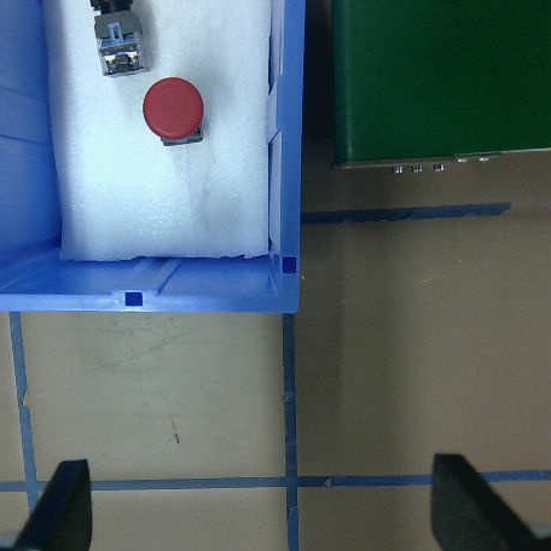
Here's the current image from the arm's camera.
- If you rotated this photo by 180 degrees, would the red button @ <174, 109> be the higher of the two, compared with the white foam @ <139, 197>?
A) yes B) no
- B
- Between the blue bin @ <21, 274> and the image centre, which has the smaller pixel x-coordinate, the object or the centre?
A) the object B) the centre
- A
